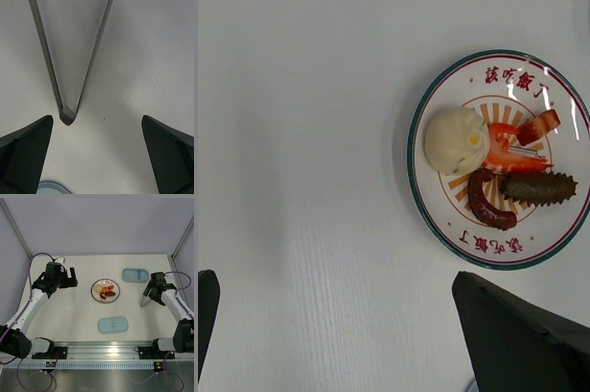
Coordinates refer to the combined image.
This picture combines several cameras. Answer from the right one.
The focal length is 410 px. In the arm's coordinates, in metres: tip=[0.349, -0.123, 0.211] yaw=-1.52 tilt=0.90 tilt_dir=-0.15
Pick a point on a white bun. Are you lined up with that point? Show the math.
White bun: pixel (458, 139)
Where the gripper would land if lowered vertically: (282, 255)
Error right in the image ≈ 0.136 m
Error up in the image ≈ 0.097 m
Image right, in the arm's axes = (cos(yaw), sin(yaw)) = (cos(-1.52), sin(-1.52)) = (0.051, -0.999)
Image up, in the arm's axes = (-sin(yaw), cos(yaw)) = (0.999, 0.051)
Move = error right × image right + error up × image up = 0.136 × (0.051, -0.999) + 0.097 × (0.999, 0.051) = (0.104, -0.131) m
Goal = tip + move = (0.349, -0.123) + (0.104, -0.131) = (0.453, -0.254) m
Length of the move = √(0.104² + (-0.131)²) = 0.167 m
Lined up (within 0.02 m)? 0.167 ≥ 0.02, so no
